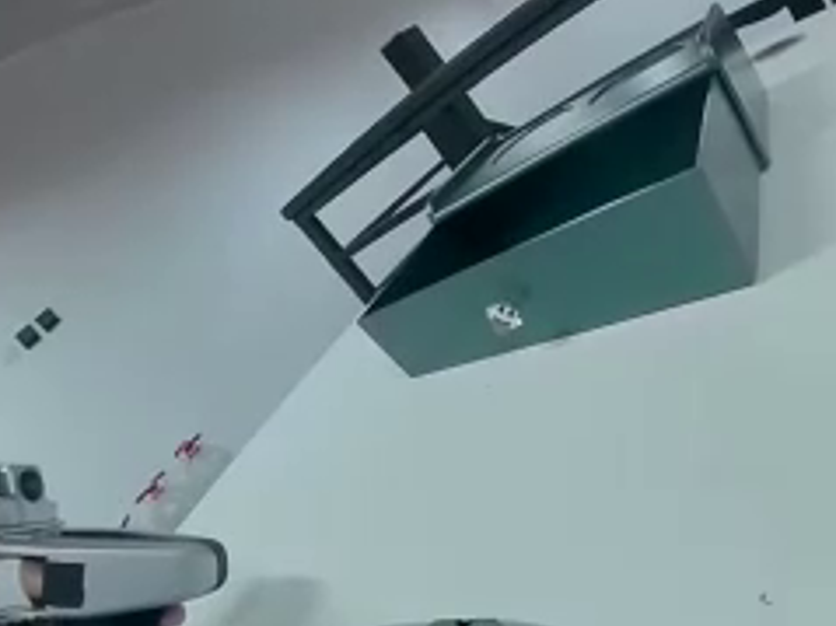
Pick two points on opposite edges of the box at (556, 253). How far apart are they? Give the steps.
Real size ≈ 26.7 cm
Edge pixels: (391, 355), (764, 126)
Size in the image = √((764 − 391)² + (355 − 126)²) = 438 px
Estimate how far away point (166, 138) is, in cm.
259.4
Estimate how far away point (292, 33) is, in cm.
314.2
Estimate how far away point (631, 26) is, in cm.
372.8
